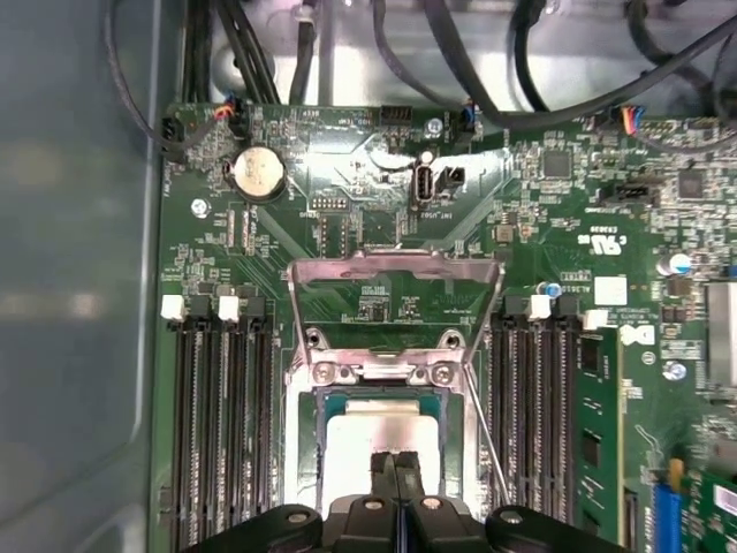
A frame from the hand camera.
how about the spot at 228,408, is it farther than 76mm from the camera Yes.
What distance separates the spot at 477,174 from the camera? 191mm.
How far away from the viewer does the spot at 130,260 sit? 168mm.
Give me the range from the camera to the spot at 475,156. 191mm.
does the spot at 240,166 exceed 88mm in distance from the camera Yes.
